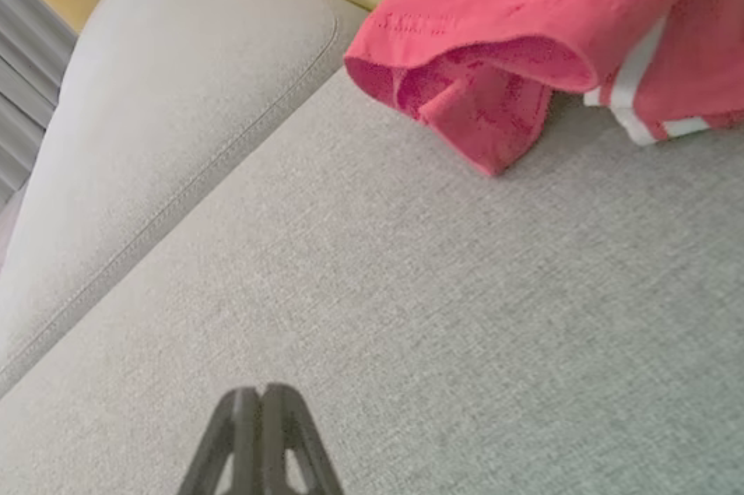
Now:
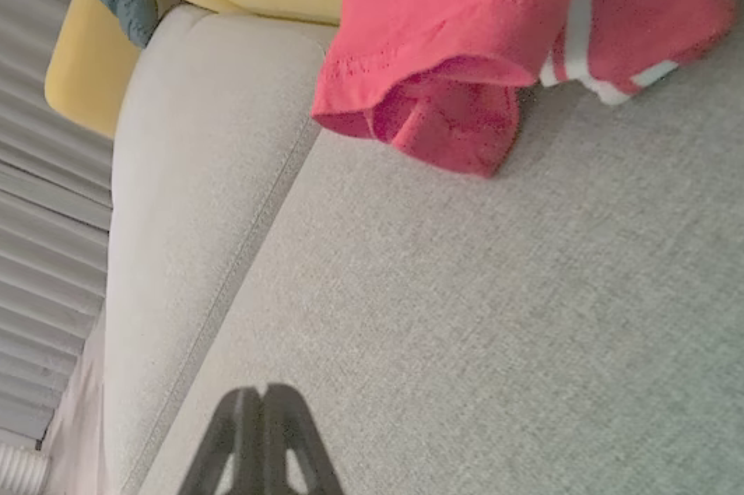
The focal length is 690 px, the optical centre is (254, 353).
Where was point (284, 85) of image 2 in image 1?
[285, 37]
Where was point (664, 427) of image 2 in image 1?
[602, 439]
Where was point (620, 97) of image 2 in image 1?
[647, 138]
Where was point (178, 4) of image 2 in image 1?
out of view
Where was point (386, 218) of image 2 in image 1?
[375, 186]
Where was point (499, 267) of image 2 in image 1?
[481, 260]
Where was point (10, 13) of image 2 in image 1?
out of view
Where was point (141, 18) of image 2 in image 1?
out of view
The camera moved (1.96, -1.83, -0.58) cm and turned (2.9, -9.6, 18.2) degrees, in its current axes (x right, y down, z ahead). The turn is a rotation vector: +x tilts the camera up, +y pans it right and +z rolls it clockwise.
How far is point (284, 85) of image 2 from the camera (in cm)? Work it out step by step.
Match in image 1: (285, 37)
Lens distortion: small
With the camera's turn undone = (285, 37) rotated by (-2.9, 9.6, -18.2) degrees = (304, 63)
Shift in y = 63 - 85 = -22 px
Pixels from centre = 63 - 353 = -290 px
Depth = (focal length * move down - pixels from centre * move ahead) / shift = (690 * (-1.83) - (-290) * (-0.58)) / (-22) = (-1262.7 - 168.2) / (-22) = -1430.9 / (-22) = 65.0 cm
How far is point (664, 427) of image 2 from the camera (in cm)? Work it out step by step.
Match in image 1: (602, 439)
Lens distortion: small
With the camera's turn undone = (602, 439) rotated by (-2.9, 9.6, -18.2) degrees = (779, 340)
Shift in x = 779 - 664 = 115 px
Pixels from centre = 779 - 254 = 525 px
Depth = (focal length * move right - pixels from centre * move ahead) / shift = (690 * 1.96 - 525 * (-0.58)) / 115 = (1352.4 - (-304.5)) / 115 = 1656.9 / 115 = 14.4 cm
